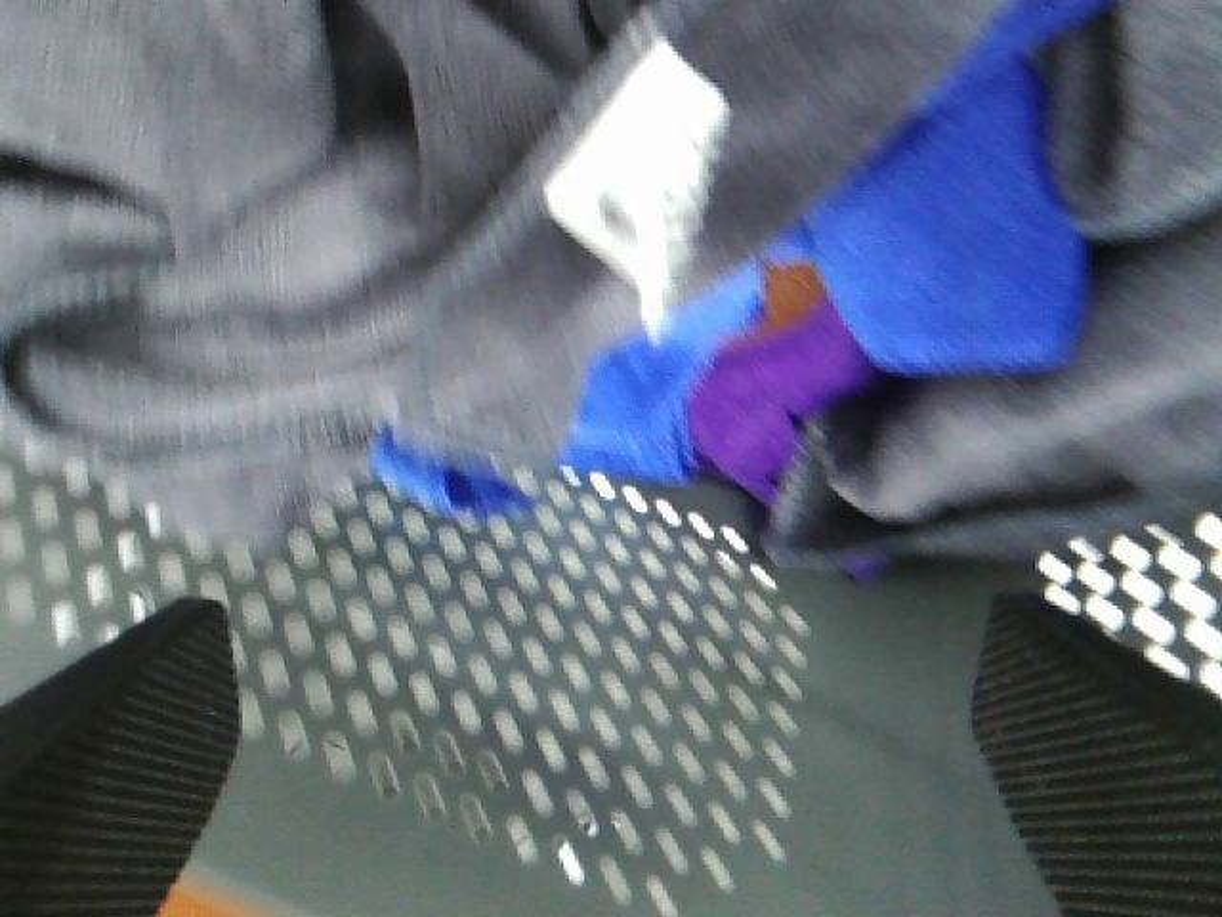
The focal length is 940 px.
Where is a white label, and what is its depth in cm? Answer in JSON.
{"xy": [640, 161], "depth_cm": 11.4}
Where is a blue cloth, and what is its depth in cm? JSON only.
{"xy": [955, 230], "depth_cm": 17.3}
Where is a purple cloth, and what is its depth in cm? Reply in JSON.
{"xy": [774, 392], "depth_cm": 25.2}
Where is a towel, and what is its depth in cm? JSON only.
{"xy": [289, 251], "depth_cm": 17.1}
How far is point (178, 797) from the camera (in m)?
0.106
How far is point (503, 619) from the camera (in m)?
0.232
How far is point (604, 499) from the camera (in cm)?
27.1
